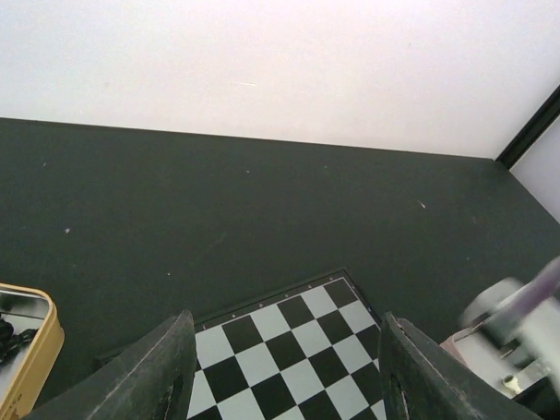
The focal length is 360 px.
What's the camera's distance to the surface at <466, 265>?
About 20.7 inches
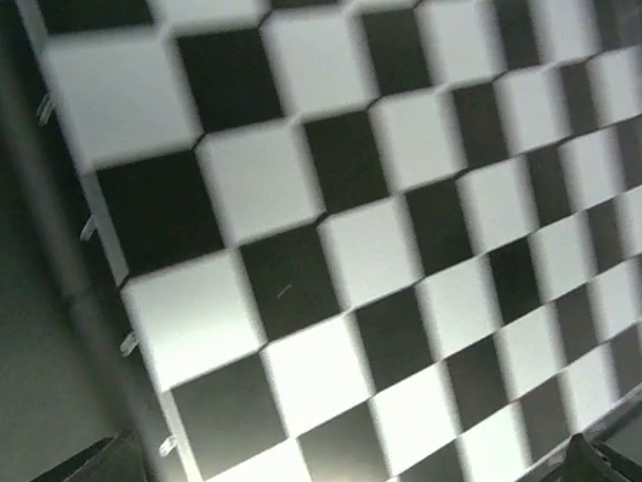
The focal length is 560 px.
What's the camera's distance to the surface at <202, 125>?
About 6.6 inches
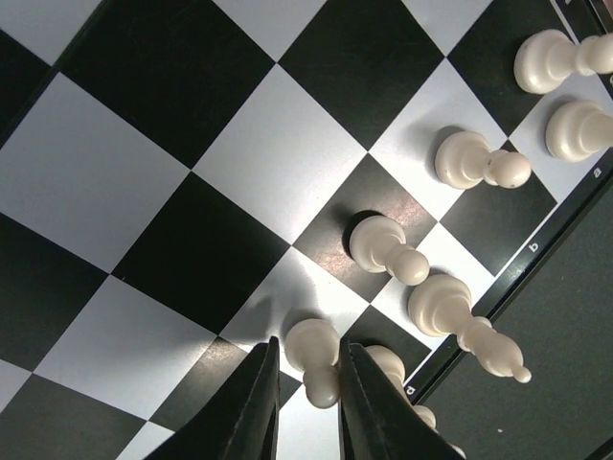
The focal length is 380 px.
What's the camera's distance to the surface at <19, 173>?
About 3.0 inches
